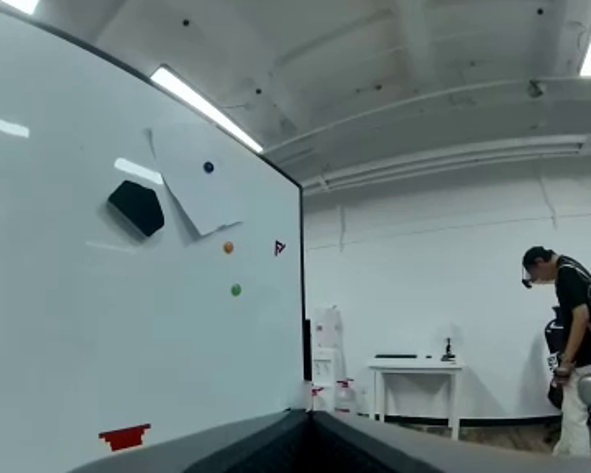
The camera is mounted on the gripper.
From this vantage point, how far off is the spot at <419, 130>? A rough figure will do. Don't use digits. Two hundred ninety-eight centimetres
How far from the camera would you say the spot at <404, 127> is? A rough figure will do. Don't use digits. Three hundred five centimetres
In three-dimensional space, how far apart are the spot at <366, 133> and the spot at <258, 168>? A rough figure will do. Don't use digits. Two hundred seventy-eight centimetres
Now find how far the spot at <404, 127> is from the spot at <237, 217>. A rough figure will do. Don't use digits. Three hundred eleven centimetres
Along the viewing direction, how far away is the spot at <258, 168>? A rough figure will do. Don't use digits. Eighty-nine centimetres
